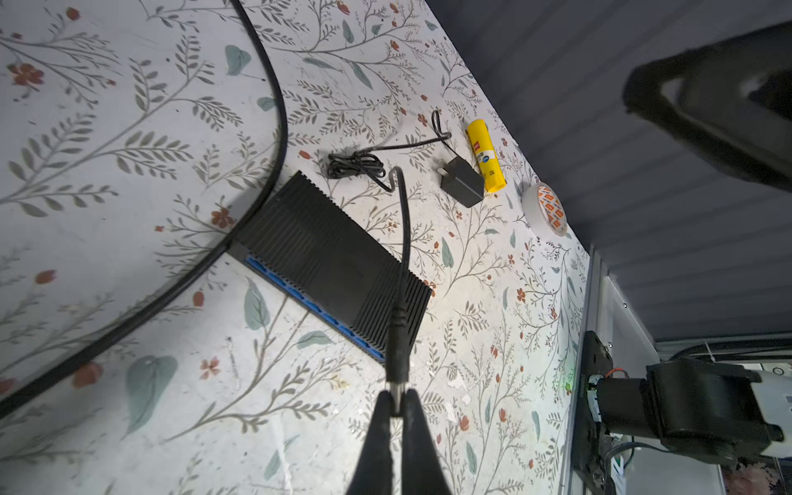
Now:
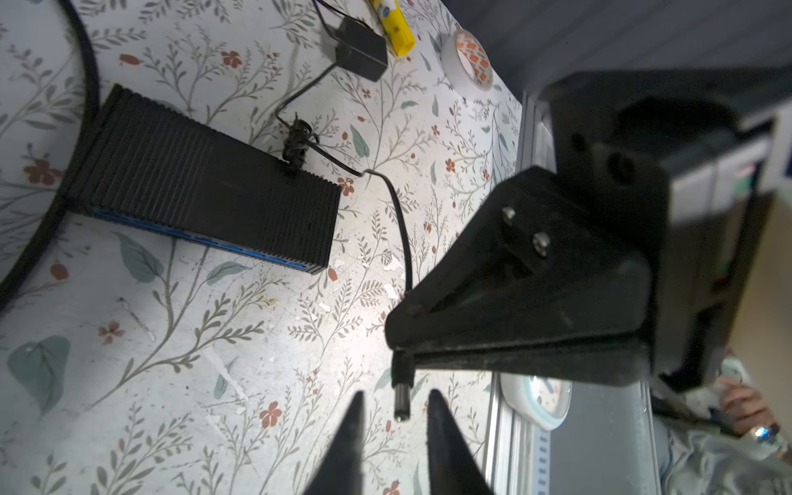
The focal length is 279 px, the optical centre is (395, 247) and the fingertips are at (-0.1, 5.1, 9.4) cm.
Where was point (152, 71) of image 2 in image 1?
[315, 165]
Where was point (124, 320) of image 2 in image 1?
[224, 360]
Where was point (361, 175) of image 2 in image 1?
[442, 283]
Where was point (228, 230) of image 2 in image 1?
[335, 302]
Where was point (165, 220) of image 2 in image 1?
[292, 278]
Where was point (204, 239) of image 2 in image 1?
[312, 304]
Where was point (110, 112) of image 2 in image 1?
[289, 188]
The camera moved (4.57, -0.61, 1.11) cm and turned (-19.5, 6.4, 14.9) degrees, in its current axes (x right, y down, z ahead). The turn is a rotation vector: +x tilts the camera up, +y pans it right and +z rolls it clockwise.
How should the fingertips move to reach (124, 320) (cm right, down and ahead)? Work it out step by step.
Match in image 1: (224, 360)
Lens distortion: small
With the camera's turn undone = (224, 360) rotated by (19.5, -6.4, -14.9) degrees = (221, 306)
Disparity in x = 221 − 124 = 97 px
Pixels from centre = 221 − 395 = -174 px
Depth = (focal length × move right − pixels from centre × move ahead) ÷ disparity = (279 × 4.57 − (-174) × 1.11) ÷ 97 = (1275.03 − (-193.14)) ÷ 97 = 1468.17 ÷ 97 = 15.1 cm
Right of the camera ≈ -14.8 cm
Down from the camera ≈ 3.7 cm
Offset = (right, down, depth) − fingertips = (-14.8, 3.7, 15.1) − (-0.1, 5.1, 9.4) = (-14.7, -1.4, 5.7) cm
Between the fingers? no
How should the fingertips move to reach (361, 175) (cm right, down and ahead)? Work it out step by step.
Match in image 1: (442, 283)
Lens distortion: small
With the camera's turn undone = (442, 283) rotated by (19.5, -6.4, -14.9) degrees = (406, 179)
Disparity in x = 406 − 361 = 45 px
Pixels from centre = 406 − 395 = 11 px
Depth = (focal length × move right − pixels from centre × move ahead) ÷ disparity = (279 × 4.57 − 11 × 1.11) ÷ 45 = (1275.03 − 12.21) ÷ 45 = 1262.82 ÷ 45 = 28.1 cm
Right of the camera ≈ -3.5 cm
Down from the camera ≈ -6.8 cm
Offset = (right, down, depth) − fingertips = (-3.5, -6.8, 28.1) − (-0.1, 5.1, 9.4) = (-3.4, -11.9, 18.7) cm
Between the fingers? no
